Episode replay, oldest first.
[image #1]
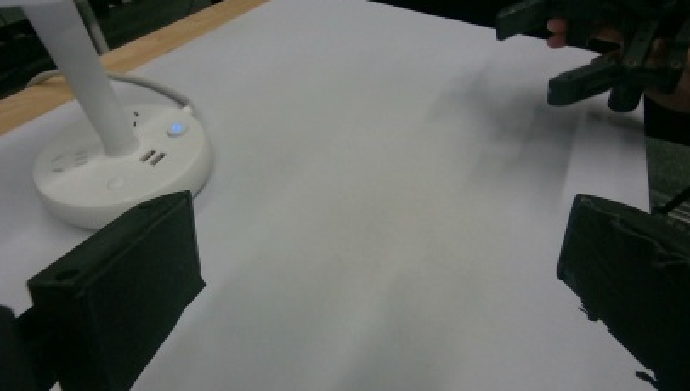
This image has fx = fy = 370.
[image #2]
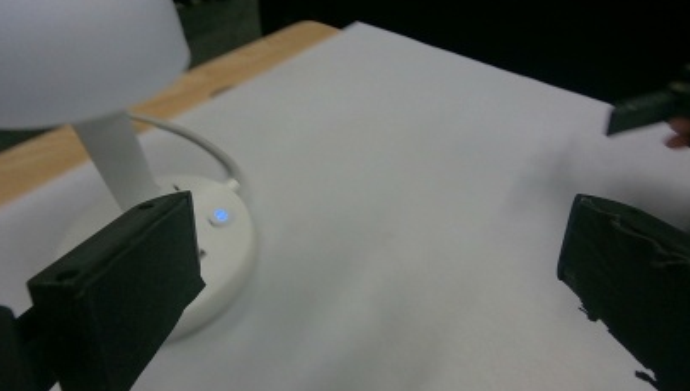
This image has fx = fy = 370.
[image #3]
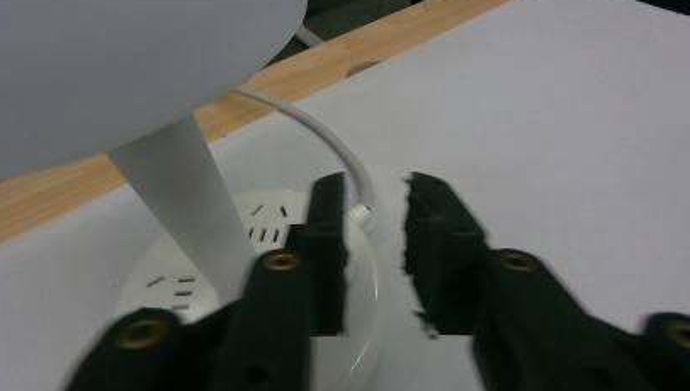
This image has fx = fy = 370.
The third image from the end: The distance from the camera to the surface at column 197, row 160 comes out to 26.7cm.
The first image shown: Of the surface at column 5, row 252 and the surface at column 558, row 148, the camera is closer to the surface at column 5, row 252.
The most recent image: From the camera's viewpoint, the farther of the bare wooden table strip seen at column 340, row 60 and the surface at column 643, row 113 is the bare wooden table strip seen at column 340, row 60.
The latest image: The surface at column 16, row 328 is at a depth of 19.0cm.
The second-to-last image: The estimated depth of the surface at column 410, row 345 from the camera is 22.3cm.
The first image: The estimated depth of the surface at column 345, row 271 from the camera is 23.9cm.
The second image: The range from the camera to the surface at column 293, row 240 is 27.2cm.
